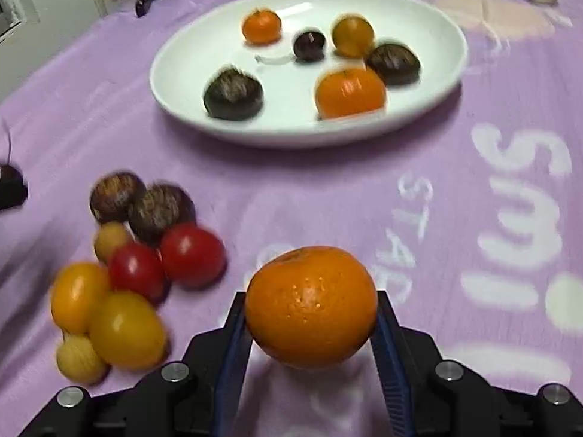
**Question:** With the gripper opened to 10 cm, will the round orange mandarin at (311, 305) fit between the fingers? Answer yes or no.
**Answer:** yes

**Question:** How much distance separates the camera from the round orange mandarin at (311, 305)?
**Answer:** 3.8 in

